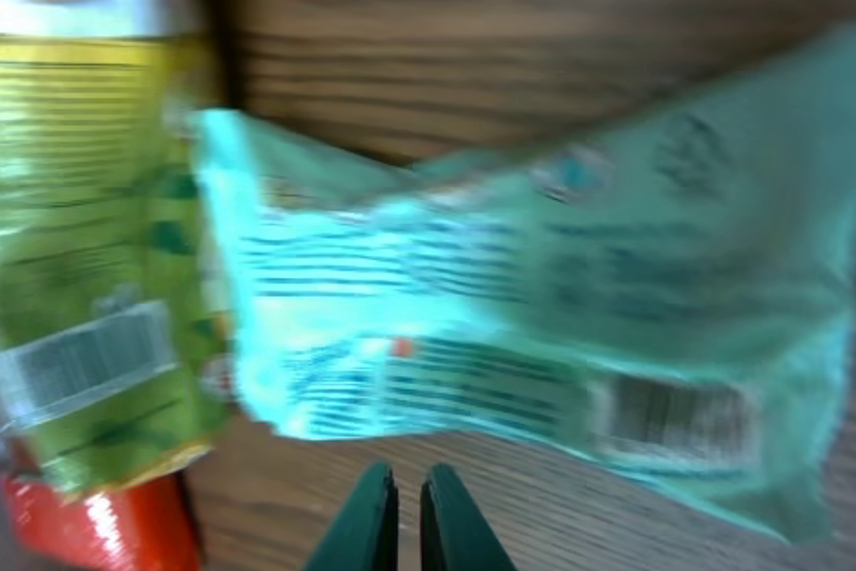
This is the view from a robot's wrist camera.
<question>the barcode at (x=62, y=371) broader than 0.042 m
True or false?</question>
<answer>false</answer>
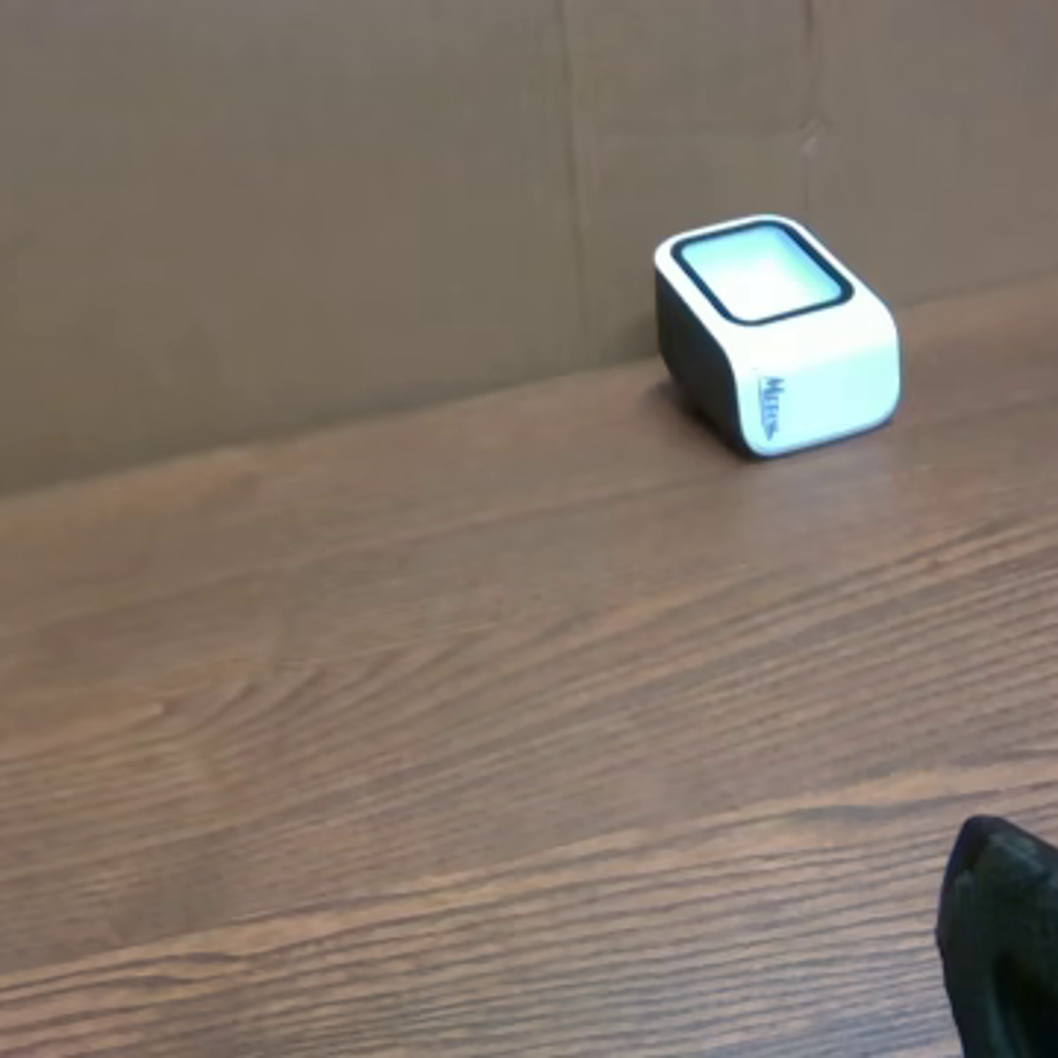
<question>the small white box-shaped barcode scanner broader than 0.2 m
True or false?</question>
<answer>false</answer>
